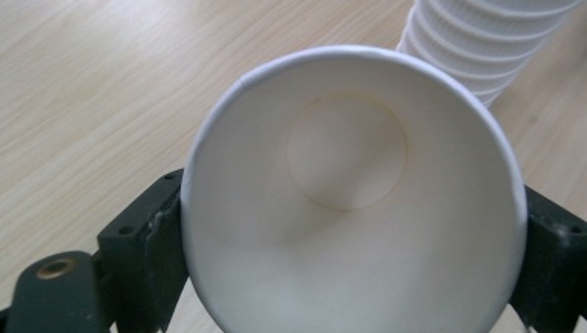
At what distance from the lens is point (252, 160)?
0.322 feet

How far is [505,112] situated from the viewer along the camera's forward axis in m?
0.24

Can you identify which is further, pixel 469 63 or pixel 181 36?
pixel 181 36

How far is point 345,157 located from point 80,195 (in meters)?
0.18

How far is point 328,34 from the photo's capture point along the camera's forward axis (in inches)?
10.77

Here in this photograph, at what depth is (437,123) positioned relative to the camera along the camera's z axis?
0.281 ft

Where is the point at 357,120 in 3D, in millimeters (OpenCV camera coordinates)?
(21, -15, 110)

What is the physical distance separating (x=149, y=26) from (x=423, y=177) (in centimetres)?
26.6

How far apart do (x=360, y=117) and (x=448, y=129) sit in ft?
0.10

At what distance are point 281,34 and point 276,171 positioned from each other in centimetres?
19.3

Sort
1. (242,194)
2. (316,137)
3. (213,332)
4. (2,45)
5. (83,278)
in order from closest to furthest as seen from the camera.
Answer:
1. (83,278)
2. (242,194)
3. (316,137)
4. (213,332)
5. (2,45)

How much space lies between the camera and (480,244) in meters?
0.08

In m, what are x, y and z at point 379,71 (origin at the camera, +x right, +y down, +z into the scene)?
(0.020, -0.022, 0.076)

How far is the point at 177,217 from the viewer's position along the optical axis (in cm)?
7.8

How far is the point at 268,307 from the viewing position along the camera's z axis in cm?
9.0

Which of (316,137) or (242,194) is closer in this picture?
(242,194)

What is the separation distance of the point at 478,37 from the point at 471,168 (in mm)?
123

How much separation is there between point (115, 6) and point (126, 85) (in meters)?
0.09

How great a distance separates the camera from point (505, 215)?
0.07m

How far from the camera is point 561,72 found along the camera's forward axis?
0.832ft

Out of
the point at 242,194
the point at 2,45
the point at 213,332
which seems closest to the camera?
the point at 242,194

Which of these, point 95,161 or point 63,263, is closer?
point 63,263

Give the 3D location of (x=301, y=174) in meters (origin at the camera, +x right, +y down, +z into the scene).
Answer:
(0.003, 0.003, 0.126)
